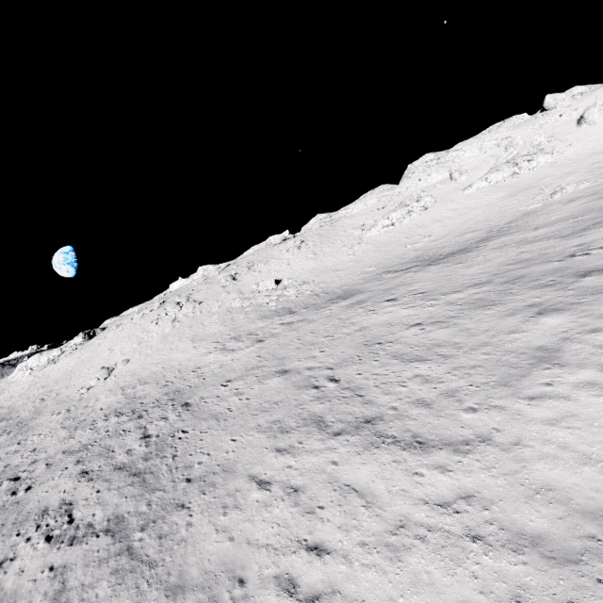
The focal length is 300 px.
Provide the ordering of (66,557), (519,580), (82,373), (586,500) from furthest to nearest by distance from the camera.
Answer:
(82,373) > (66,557) > (586,500) > (519,580)

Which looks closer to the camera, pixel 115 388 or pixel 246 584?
pixel 246 584

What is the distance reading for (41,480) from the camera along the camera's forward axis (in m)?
16.6

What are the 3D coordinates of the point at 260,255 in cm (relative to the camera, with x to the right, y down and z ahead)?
(-726, -809, 5338)

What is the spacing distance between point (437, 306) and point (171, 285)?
55.7 meters

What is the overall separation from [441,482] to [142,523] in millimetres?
10446

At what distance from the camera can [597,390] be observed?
9297mm

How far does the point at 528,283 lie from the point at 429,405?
10.6m

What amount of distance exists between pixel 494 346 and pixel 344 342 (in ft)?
27.3

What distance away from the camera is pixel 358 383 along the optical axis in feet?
47.5

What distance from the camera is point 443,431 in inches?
402

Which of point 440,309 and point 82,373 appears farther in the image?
point 82,373

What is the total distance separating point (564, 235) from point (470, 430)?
1961cm

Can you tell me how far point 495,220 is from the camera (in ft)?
113

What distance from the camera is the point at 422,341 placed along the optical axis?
51.7 feet

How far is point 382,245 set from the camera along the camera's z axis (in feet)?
139

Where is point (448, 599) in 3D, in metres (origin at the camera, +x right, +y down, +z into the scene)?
(3.06, 6.19, 6.26)

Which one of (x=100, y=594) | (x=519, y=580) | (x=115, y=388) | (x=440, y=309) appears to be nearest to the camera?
(x=519, y=580)

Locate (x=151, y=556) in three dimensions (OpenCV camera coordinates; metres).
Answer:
(-4.76, 8.08, 9.55)

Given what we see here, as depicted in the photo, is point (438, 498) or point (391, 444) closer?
point (438, 498)

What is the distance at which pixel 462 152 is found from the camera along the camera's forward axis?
5794cm

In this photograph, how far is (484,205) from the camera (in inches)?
1571

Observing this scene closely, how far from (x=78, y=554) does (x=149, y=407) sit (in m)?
11.1
